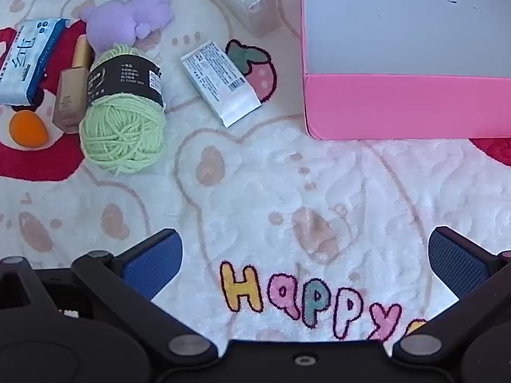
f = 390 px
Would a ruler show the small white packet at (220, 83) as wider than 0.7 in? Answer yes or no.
Yes

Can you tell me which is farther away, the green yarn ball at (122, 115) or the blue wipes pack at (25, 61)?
The blue wipes pack

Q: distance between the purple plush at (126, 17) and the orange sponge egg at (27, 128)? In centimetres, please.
16.3 cm

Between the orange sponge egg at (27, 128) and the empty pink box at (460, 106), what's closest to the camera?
The empty pink box

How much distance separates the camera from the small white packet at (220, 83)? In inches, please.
14.2 in

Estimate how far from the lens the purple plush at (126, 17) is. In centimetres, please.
38.3 cm

